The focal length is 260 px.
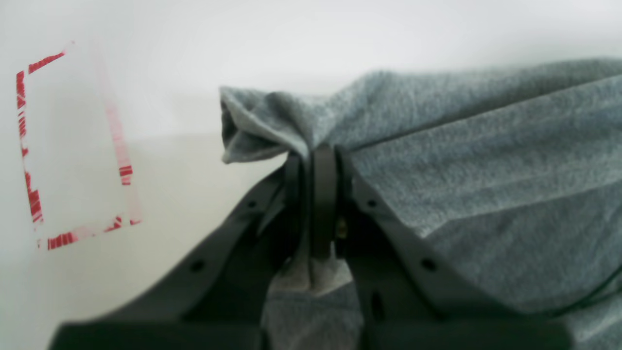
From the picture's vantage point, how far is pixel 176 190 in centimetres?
20.0

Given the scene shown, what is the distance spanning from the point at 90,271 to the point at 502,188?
0.965 feet

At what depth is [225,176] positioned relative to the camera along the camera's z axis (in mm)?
196

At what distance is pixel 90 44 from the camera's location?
223 millimetres

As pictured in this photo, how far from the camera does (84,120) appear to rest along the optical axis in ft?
0.697

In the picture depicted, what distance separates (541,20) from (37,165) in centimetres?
41.0

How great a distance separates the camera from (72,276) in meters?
0.202

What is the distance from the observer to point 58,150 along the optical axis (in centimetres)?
21.2

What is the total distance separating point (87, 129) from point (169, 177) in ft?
0.276

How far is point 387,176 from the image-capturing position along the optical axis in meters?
0.150

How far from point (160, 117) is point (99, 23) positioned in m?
0.110

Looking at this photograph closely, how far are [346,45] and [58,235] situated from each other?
272 mm

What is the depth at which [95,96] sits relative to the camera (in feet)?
0.704

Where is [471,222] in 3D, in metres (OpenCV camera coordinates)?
(0.090, 0.026, 0.153)

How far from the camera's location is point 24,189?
0.214 metres

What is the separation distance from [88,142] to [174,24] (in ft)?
0.389

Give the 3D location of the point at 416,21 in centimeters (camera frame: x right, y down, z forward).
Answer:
(7.6, -11.9, 20.0)

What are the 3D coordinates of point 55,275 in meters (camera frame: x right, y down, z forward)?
(-0.203, 0.076, 0.202)
